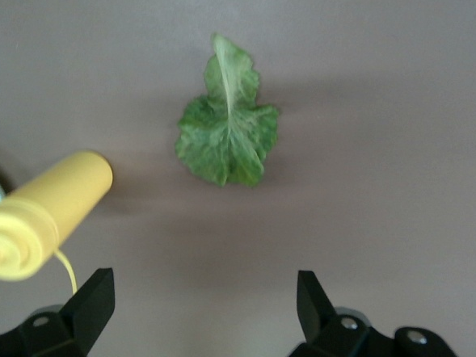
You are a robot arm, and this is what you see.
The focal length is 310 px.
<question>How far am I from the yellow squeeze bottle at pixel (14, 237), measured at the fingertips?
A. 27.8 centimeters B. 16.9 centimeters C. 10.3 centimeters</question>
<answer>B</answer>
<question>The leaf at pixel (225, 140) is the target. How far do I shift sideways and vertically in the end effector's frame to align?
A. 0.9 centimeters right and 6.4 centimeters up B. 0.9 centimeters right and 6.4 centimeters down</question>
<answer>A</answer>
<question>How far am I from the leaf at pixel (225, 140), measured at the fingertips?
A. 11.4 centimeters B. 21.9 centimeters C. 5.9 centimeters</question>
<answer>B</answer>
